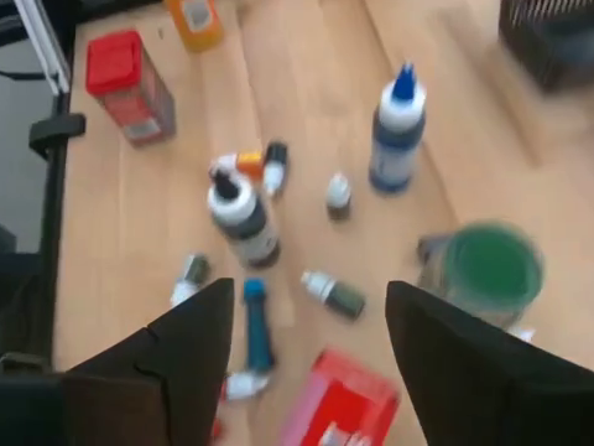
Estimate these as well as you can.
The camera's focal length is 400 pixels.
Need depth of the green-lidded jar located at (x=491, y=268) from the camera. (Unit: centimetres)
approximately 19.0 cm
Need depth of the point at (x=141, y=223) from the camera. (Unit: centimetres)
approximately 35.0 cm
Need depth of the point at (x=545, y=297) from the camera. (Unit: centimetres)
approximately 28.4 cm
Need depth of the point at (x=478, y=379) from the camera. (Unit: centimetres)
approximately 6.6 cm
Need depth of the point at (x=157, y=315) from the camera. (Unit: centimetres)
approximately 31.2 cm
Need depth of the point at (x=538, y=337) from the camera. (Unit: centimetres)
approximately 27.4 cm
